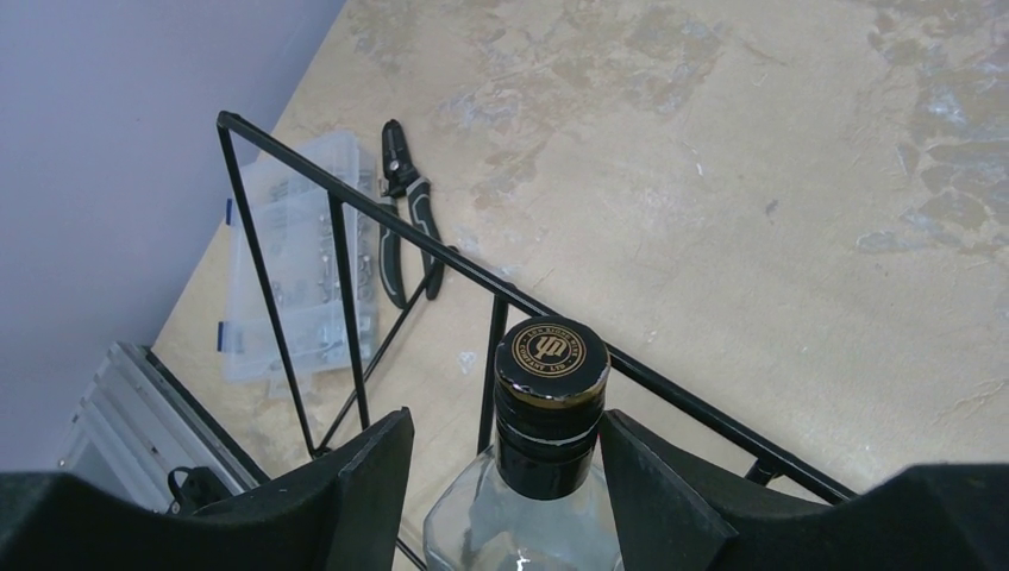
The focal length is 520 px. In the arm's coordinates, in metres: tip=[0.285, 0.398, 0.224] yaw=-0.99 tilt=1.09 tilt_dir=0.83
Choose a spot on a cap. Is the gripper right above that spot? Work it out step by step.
Cap: pixel (551, 357)
Where the gripper would land: (505, 418)
Error right in the image ≈ 0.022 m
Error up in the image ≈ 0.013 m
Image right, in the arm's axes = (cos(yaw), sin(yaw)) = (cos(-0.99), sin(-0.99)) = (0.549, -0.836)
Image up, in the arm's axes = (-sin(yaw), cos(yaw)) = (0.836, 0.549)
Move = error right × image right + error up × image up = 0.022 × (0.549, -0.836) + 0.013 × (0.836, 0.549) = (0.023, -0.011) m
Target = tip + move = (0.285, 0.398) + (0.023, -0.011) = (0.308, 0.387) m
Distance to move = √(0.023² + (-0.011)²) = 0.025 m
Lined up (within 0.02 m)? 0.025 ≥ 0.02, so no
